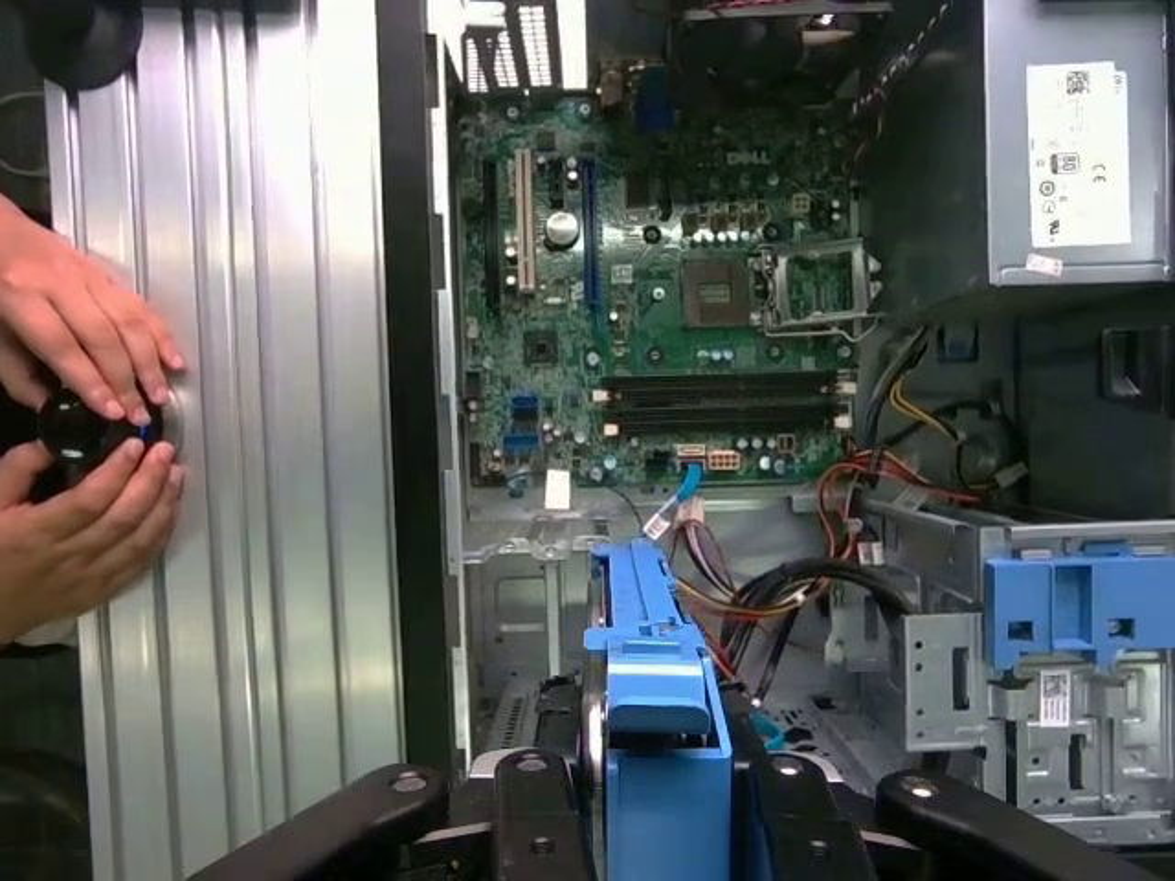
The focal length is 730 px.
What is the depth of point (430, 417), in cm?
30.4
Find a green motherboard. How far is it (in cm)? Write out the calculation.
Pixel: (667, 279)
Endpoints: (659, 127), (667, 483)
Apparent span = √((667 - 659)² + (483 - 127)²) = 356 px
Real span ≈ 22.3 cm
Distance from the camera = focal length × real span / apparent span = 730 × 22.3 / 356 = 45.7 cm
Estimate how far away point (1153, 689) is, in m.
0.32
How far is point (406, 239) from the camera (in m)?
0.30
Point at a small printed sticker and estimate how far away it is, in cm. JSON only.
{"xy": [1058, 680], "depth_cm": 31.4}
